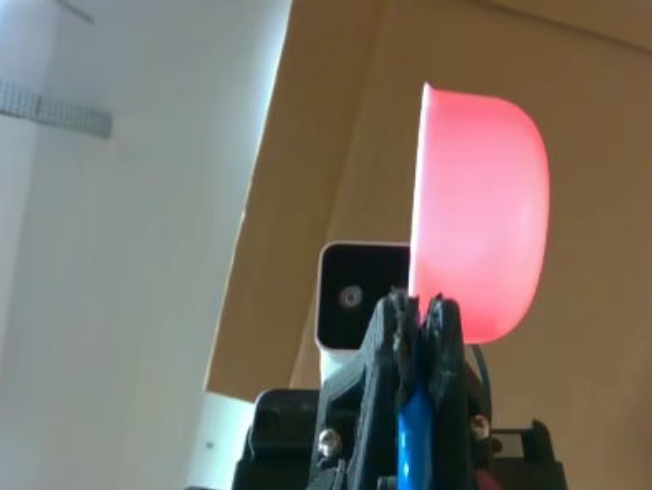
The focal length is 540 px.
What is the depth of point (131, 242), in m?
2.111
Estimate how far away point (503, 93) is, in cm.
77.7
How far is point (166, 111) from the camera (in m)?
2.030
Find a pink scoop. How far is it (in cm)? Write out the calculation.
Position in the image: (480, 207)
Opposite edges: (414, 210), (546, 221)
Size in pixels = √((546 − 414)² + (221 − 210)²) = 132 px
Actual size ≈ 3.1 cm
Distance = focal length × actual size ÷ size in pixels = 540 × 3.1 ÷ 132 = 12.7 cm
